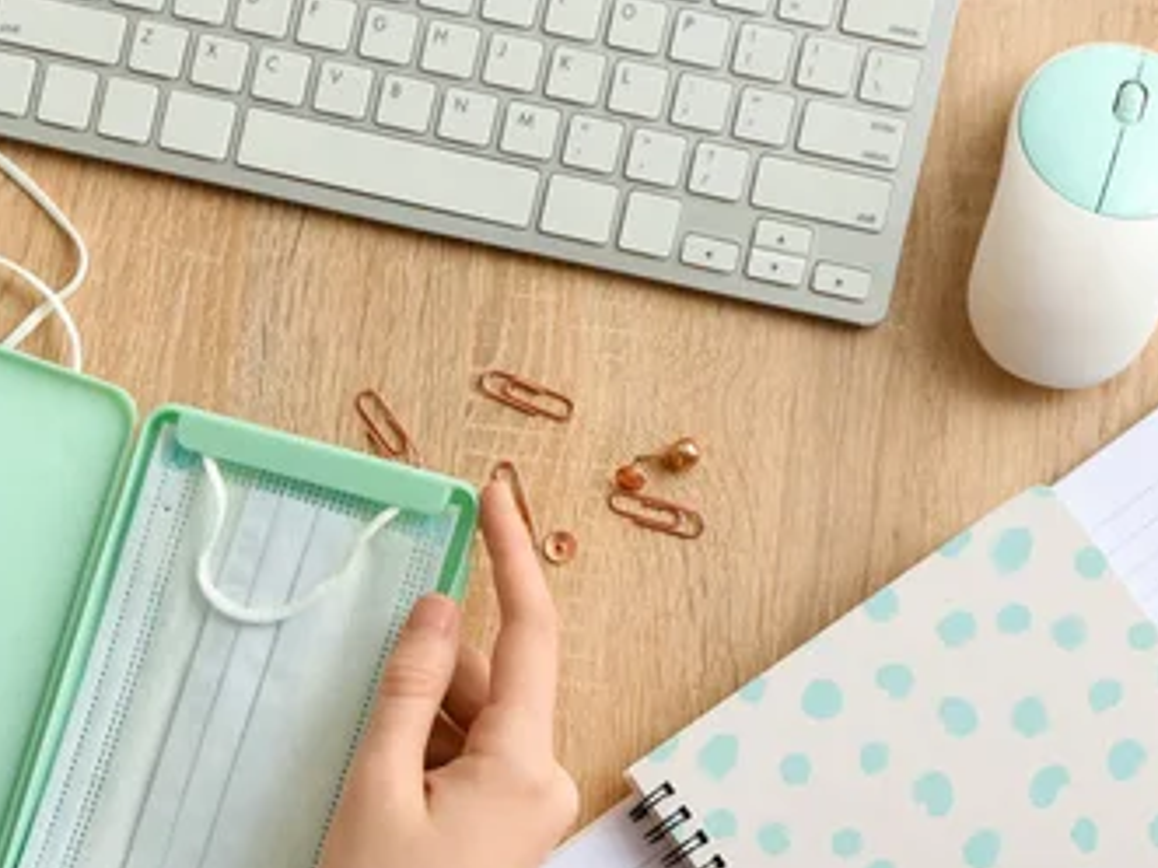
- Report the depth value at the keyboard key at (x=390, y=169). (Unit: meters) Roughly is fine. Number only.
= 0.98
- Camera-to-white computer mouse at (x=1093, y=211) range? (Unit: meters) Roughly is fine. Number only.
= 0.93
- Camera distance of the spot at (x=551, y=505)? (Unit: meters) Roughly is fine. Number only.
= 0.98
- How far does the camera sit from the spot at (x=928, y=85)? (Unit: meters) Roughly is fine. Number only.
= 0.97
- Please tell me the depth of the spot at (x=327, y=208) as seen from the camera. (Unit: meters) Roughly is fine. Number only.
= 0.99
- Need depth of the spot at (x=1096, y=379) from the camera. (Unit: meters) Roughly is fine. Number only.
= 0.97
